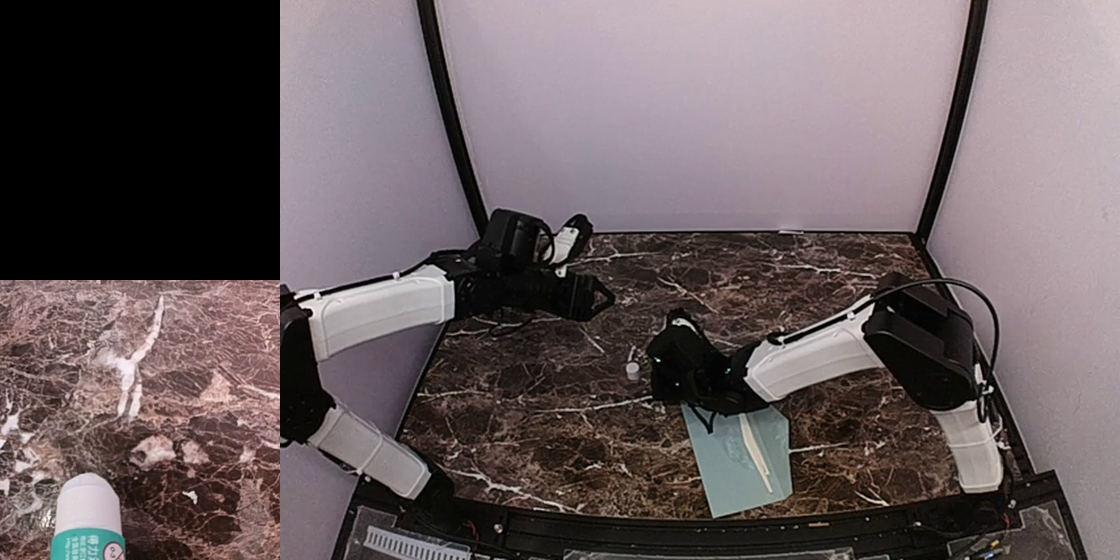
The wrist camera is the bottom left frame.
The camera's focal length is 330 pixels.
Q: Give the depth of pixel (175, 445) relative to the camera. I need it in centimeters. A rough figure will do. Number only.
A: 12
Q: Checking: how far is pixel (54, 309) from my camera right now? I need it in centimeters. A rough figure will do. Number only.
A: 17
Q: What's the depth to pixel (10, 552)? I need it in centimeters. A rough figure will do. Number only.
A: 11
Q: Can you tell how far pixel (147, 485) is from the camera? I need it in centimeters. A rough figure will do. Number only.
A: 12
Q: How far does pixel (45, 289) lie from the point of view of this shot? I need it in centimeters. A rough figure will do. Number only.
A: 18
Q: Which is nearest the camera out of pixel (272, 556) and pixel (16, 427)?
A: pixel (272, 556)
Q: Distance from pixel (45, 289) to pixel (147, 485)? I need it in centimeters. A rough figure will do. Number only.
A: 13
